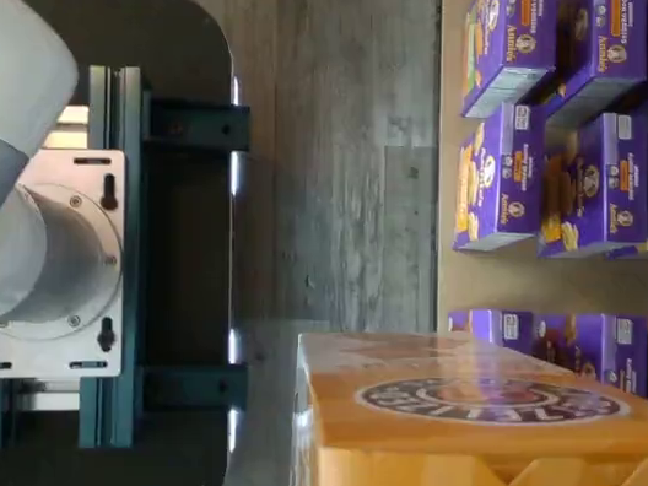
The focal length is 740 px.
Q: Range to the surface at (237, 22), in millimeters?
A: 1069 mm
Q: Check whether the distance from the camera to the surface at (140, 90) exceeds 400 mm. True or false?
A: true
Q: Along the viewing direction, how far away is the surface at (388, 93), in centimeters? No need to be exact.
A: 107 cm
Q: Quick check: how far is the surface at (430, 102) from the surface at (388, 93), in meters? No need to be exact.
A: 0.06 m
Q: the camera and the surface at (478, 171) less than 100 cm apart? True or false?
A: true
